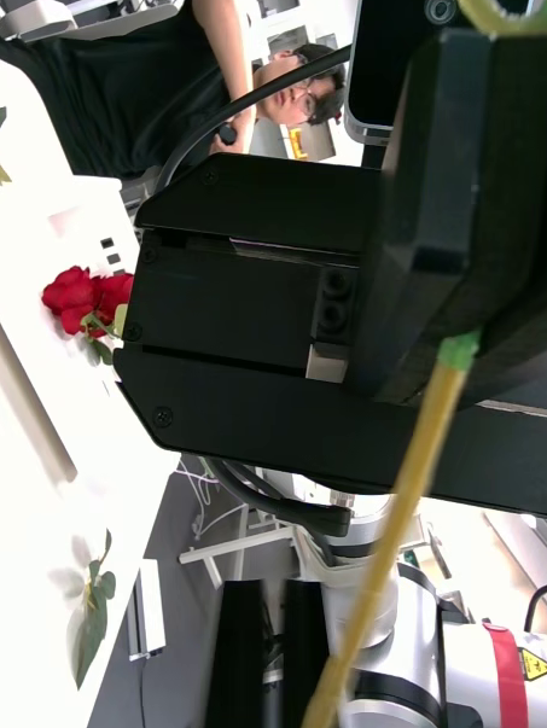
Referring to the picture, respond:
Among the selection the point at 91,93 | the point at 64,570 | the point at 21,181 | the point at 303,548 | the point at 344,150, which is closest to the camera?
the point at 303,548

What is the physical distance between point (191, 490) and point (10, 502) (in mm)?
2883

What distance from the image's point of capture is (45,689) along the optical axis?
441mm

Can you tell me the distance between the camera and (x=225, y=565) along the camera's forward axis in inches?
126.54

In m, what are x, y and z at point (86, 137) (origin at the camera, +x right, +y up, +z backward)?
(-0.472, 0.574, -1.180)

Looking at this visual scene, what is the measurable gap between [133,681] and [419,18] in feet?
7.734

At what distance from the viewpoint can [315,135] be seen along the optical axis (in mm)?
5124

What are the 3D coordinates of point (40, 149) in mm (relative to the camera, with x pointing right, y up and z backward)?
(-370, 343, -744)

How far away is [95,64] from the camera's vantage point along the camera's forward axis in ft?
3.684

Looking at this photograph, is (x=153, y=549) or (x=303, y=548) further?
(x=153, y=549)

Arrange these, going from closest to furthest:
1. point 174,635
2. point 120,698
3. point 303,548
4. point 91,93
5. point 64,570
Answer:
point 303,548 → point 64,570 → point 91,93 → point 120,698 → point 174,635

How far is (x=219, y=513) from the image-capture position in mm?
3557

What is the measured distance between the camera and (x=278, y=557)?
4687 mm

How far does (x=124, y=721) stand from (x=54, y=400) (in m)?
1.869

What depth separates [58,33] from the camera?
4.025ft

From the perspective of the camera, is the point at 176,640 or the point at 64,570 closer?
the point at 64,570

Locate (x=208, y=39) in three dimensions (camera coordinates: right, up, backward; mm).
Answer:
(-156, 777, -1112)

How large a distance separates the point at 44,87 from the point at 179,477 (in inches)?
95.46

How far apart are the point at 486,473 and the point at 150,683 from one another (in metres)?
2.441

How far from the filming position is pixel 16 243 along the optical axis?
0.586m

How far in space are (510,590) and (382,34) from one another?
4.717 meters

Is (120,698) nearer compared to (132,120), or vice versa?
(132,120)

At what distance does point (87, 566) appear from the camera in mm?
561
